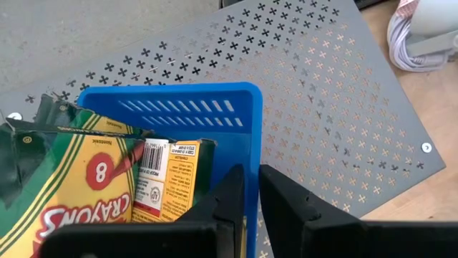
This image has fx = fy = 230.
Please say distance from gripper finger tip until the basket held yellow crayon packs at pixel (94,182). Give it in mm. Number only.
70

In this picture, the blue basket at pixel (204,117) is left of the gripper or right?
left

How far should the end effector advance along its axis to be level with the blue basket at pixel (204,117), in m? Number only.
0.040

